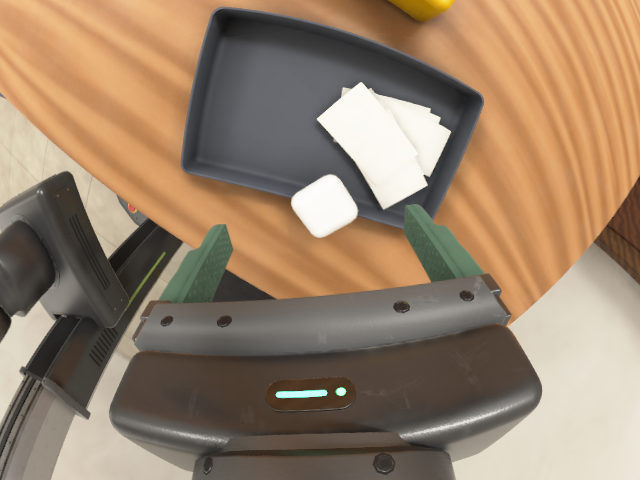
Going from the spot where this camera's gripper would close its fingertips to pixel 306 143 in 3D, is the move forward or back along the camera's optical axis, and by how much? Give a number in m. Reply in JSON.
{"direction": "forward", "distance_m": 0.088}

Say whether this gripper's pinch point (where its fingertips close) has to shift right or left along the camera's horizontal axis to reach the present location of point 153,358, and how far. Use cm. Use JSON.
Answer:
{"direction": "left", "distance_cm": 4.3}

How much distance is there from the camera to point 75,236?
313mm

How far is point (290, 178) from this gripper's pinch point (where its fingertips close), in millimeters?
123

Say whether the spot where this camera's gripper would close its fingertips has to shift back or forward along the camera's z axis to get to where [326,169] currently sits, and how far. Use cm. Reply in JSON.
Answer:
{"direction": "forward", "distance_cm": 10.2}

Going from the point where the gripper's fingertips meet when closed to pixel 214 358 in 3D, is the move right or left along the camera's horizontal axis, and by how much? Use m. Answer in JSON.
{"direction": "left", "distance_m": 0.024}

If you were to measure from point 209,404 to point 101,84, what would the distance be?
1.142 ft

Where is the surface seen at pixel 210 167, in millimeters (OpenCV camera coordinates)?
(-112, -74, 251)

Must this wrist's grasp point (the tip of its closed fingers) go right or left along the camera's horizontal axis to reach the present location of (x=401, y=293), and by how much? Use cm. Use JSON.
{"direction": "right", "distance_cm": 2.6}

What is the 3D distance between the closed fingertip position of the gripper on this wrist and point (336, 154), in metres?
0.124

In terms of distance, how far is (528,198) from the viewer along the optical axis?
286mm

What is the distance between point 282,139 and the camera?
0.248m

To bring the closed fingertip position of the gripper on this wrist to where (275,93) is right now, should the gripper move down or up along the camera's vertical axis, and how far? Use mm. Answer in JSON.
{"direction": "up", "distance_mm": 131}

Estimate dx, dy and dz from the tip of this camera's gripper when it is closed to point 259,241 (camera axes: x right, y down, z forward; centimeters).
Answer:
(-6.9, 0.9, 14.7)

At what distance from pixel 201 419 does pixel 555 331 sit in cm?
130.1

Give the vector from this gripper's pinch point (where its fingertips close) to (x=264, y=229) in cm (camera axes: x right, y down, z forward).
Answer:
(-6.1, -0.5, 13.9)

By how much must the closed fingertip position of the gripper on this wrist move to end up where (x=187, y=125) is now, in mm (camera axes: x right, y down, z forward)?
(-117, -96, 43)

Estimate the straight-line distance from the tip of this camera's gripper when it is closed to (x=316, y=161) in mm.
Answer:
121

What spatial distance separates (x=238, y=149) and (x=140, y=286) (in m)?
0.505

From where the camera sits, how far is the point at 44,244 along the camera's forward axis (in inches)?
10.96
